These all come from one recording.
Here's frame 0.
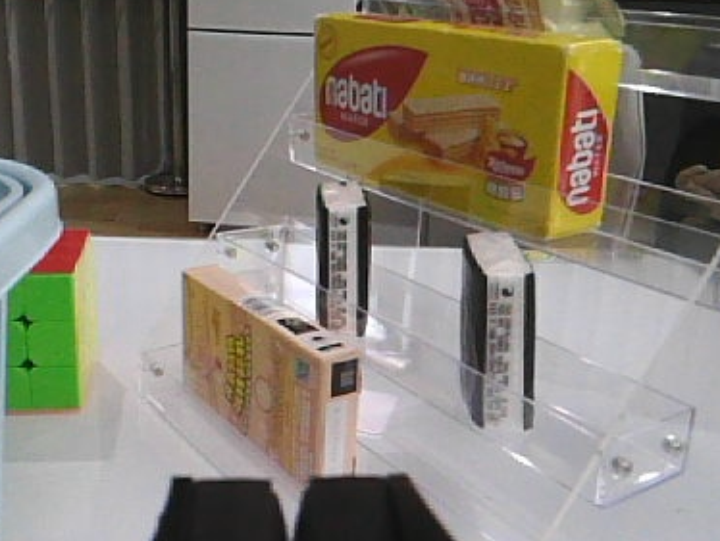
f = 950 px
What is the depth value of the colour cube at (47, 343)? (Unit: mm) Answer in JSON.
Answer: {"estimate_mm": 551}
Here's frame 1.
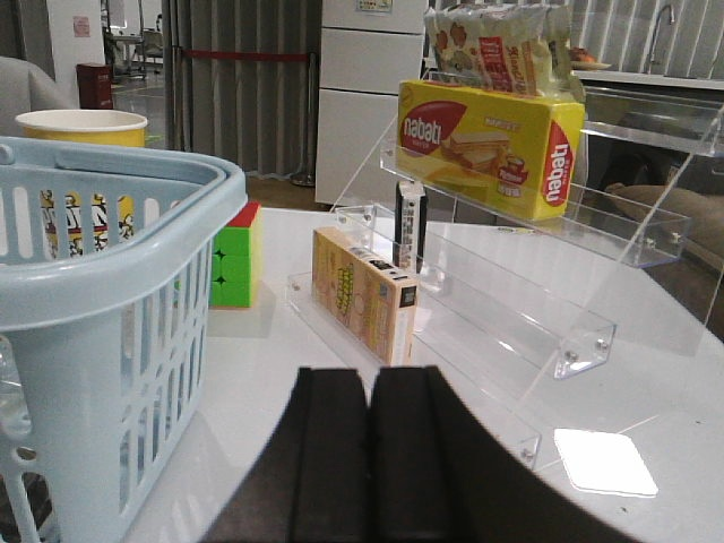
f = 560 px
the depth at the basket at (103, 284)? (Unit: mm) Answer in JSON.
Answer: {"estimate_mm": 210}
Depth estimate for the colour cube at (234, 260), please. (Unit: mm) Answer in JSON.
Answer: {"estimate_mm": 560}
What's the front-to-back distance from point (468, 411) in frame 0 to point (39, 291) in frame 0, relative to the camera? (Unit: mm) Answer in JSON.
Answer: {"estimate_mm": 99}
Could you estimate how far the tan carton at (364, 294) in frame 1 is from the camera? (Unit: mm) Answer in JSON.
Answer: {"estimate_mm": 501}
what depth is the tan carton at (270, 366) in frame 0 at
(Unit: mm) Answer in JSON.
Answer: {"estimate_mm": 499}
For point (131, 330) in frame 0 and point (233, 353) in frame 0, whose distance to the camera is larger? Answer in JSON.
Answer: {"estimate": "point (131, 330) in frame 0"}
